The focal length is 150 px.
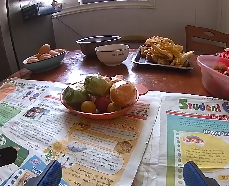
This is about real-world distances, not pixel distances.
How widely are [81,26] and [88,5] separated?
0.659 ft

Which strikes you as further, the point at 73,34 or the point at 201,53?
the point at 73,34

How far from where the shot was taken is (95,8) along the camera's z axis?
117.5cm

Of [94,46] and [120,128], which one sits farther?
[94,46]

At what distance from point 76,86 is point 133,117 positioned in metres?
0.12

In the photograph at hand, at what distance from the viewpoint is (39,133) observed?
9.12 inches

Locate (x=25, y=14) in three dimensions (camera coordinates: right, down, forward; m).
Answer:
(-0.599, -0.567, 0.803)

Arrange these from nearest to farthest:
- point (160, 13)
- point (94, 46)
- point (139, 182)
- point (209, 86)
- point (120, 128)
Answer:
1. point (139, 182)
2. point (120, 128)
3. point (209, 86)
4. point (94, 46)
5. point (160, 13)

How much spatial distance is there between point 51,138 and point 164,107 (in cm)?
20.9

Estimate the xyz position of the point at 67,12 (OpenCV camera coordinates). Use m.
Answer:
(-0.427, -0.748, 1.196)

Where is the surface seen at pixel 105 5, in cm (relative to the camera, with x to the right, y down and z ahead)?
(-8.7, -76.7, 115.6)

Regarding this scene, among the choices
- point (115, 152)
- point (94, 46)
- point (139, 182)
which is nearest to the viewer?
point (139, 182)

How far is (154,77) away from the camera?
407 millimetres

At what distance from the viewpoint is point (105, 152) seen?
0.19 meters

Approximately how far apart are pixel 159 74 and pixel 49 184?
0.41 meters

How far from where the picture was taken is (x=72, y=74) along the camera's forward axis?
46.4 centimetres

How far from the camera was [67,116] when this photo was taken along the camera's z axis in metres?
0.27

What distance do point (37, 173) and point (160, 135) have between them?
0.611 ft

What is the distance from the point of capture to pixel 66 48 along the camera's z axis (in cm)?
134.1

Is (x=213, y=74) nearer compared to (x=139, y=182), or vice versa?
(x=139, y=182)

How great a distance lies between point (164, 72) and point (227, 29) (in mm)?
1087

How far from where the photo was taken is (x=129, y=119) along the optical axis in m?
0.26

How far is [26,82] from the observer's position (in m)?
0.44
